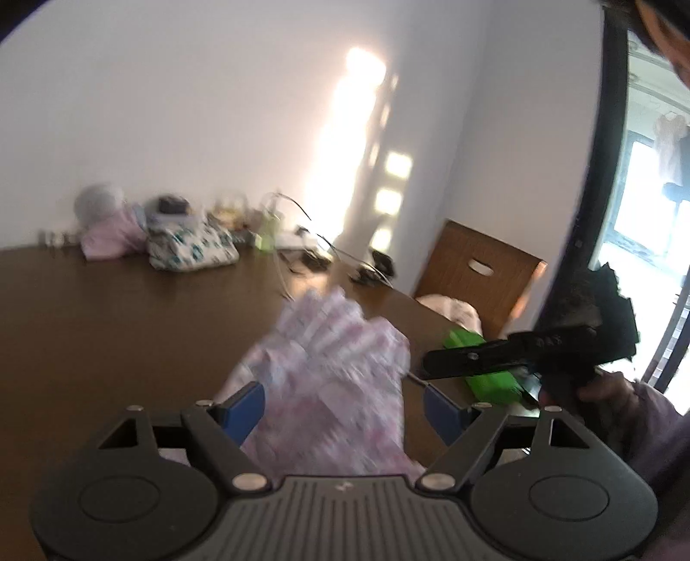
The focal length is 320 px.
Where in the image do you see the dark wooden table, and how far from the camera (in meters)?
[108, 337], 0.297 meters

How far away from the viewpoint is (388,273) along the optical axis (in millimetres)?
740

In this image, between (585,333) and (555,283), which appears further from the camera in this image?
(555,283)

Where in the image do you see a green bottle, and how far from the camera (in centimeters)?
(265, 237), 73.5 centimeters

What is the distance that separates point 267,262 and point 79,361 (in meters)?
0.466

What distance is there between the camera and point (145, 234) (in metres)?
0.530

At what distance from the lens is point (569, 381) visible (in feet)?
0.698

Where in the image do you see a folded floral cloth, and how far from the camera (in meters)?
[194, 253], 0.511 meters

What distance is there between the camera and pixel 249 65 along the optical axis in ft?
1.961

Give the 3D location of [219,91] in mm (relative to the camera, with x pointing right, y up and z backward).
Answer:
(-297, 521, -590)

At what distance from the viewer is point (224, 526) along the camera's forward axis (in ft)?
0.143

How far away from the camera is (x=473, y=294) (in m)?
0.977

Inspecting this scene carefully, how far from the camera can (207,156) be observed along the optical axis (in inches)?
25.92

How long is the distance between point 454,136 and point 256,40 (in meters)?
0.998

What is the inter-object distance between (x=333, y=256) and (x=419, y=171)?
0.648m

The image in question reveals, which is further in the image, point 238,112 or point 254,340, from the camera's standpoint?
point 238,112

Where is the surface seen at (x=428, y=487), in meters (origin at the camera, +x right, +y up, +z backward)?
(0.017, -0.036, -0.057)

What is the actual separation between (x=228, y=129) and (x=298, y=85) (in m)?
0.239

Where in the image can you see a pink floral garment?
(341,371)

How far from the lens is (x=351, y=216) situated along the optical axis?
3.527ft

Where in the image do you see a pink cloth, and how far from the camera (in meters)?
(112, 237), 0.486 meters

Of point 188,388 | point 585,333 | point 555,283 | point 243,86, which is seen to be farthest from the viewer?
point 555,283

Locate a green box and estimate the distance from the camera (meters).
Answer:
[496, 388], 0.369 meters
